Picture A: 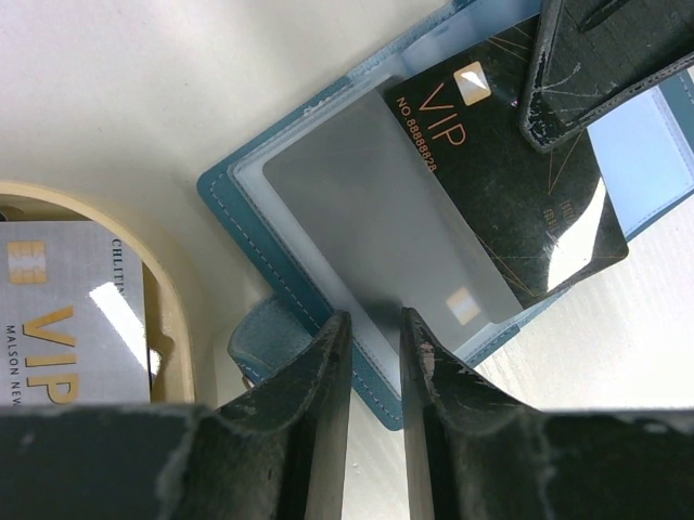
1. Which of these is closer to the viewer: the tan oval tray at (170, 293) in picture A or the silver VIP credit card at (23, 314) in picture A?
tan oval tray
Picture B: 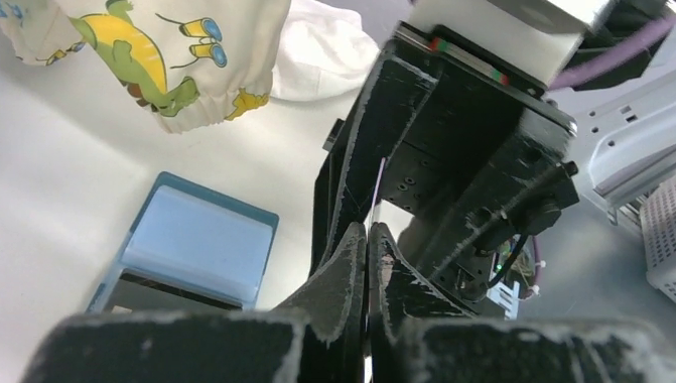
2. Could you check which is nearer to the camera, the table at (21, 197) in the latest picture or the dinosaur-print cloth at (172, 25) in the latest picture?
dinosaur-print cloth
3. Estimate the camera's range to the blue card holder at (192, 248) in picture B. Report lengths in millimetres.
332
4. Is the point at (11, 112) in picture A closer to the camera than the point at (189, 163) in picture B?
Yep.
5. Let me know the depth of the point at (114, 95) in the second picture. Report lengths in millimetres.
391
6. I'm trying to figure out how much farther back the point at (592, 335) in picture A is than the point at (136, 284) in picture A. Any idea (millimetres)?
36
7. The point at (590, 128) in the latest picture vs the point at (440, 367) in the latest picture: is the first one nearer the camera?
Nope.
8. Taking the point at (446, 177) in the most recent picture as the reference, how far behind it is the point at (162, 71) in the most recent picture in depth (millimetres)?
32
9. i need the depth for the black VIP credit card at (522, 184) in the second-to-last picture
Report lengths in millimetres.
147
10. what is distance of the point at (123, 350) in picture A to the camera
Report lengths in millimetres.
133
